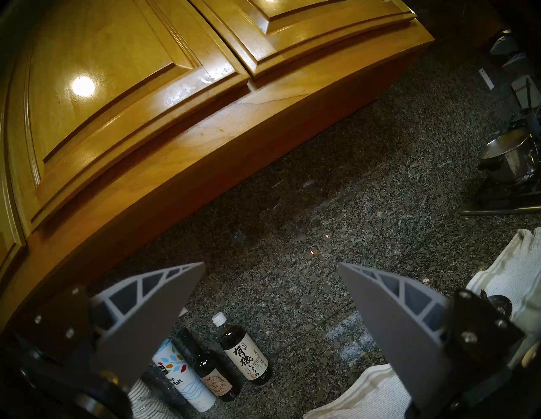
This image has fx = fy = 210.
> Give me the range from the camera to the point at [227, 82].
270 mm
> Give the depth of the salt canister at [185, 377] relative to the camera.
452 mm
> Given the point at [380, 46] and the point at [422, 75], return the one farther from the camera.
The point at [422, 75]
